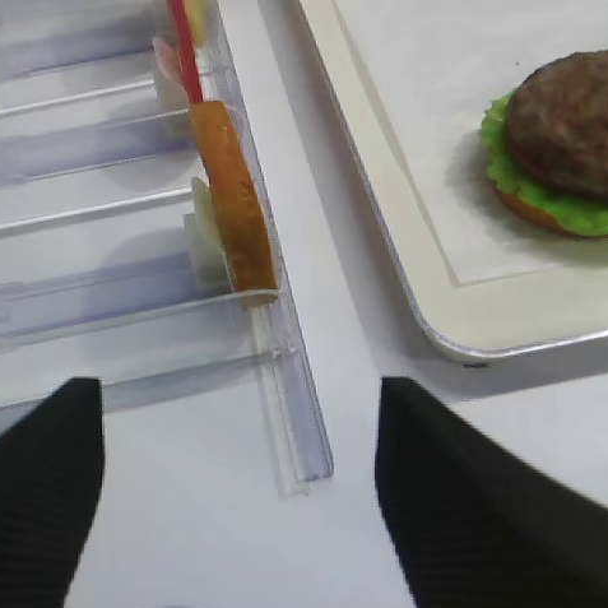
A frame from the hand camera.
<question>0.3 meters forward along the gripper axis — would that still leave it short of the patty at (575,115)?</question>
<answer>no</answer>
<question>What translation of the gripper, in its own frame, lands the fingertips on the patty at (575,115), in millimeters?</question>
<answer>Move 172 millimeters to the right, 30 millimeters up and 223 millimeters forward.</answer>
